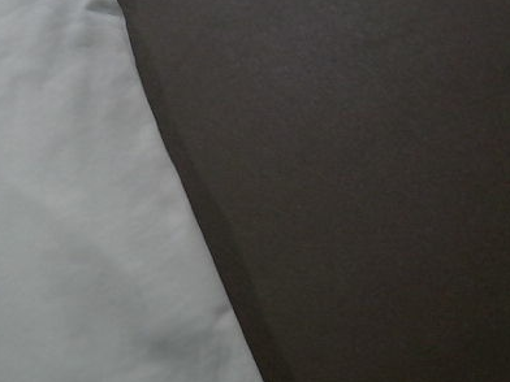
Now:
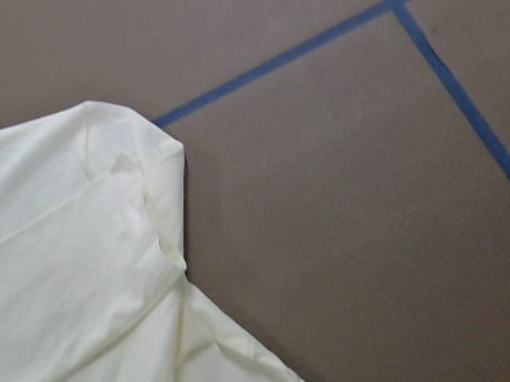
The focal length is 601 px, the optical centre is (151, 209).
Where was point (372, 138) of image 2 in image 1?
out of view
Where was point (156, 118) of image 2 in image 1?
out of view
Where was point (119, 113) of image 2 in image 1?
out of view
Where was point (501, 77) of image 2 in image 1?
out of view
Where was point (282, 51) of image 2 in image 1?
out of view
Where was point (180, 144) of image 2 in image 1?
out of view
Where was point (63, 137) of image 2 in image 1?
out of view
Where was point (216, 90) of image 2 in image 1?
out of view
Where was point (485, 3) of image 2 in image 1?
out of view
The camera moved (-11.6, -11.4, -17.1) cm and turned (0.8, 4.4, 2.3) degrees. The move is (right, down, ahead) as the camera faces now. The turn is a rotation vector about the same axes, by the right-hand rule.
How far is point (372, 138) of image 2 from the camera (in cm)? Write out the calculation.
Same point in image 1: out of view, so can't triangulate
Estimated depth ≈ 44.3 cm
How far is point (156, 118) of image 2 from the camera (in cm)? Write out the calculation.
Same point in image 1: out of view, so can't triangulate
Estimated depth ≈ 50.1 cm
